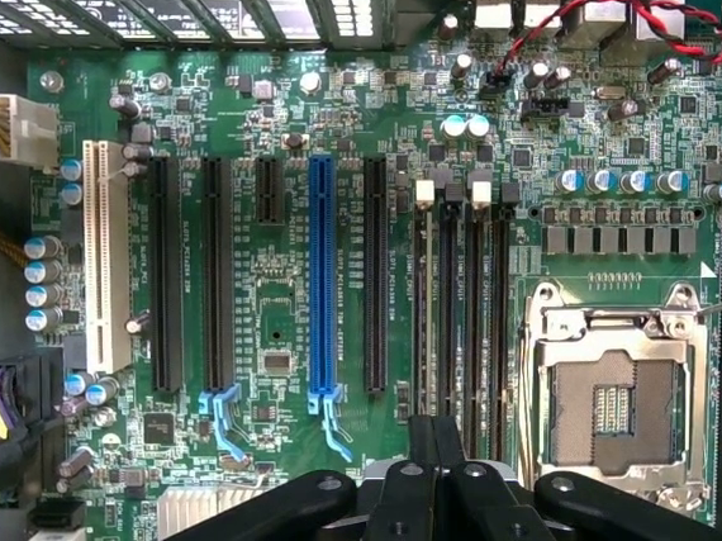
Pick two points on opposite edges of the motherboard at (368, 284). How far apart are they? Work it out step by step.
Actual size ≈ 26.6 cm
Edges: (56, 294), (720, 274)
Size in pixels = √((720 - 56)² + (294 - 274)²) = 664 px
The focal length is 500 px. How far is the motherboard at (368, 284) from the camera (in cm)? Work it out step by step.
Distance from the camera = focal length · actual size / size in pixels = 500 · 26.6 / 664 = 20.0 cm
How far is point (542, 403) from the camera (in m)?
0.199
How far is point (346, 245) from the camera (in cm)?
19.8
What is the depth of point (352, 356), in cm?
20.0
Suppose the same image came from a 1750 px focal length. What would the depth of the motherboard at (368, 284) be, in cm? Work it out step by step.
Distance from the camera = focal length · actual size / size in pixels = 1750 · 26.6 / 664 = 70.1 cm
